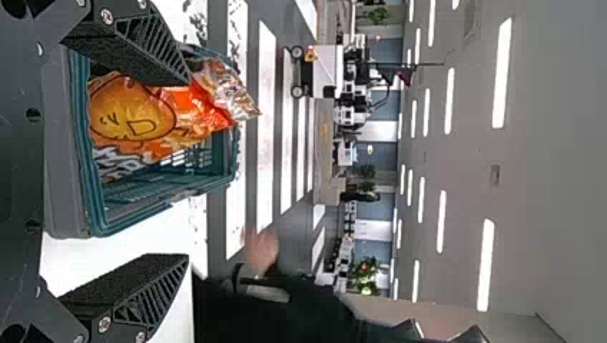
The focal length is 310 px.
Q: how far away is the point at x=480, y=37 from the crate at x=60, y=150
Options: 5.49 m | 3.21 m
A: 5.49 m
Q: how far away is the point at x=425, y=293 from the point at x=259, y=257
Options: 8.69 m | 5.35 m
A: 5.35 m
Q: how far away is the point at x=481, y=223 from the point at x=464, y=67
Options: 1.62 m | 4.57 m | 2.72 m | 0.96 m
A: 2.72 m
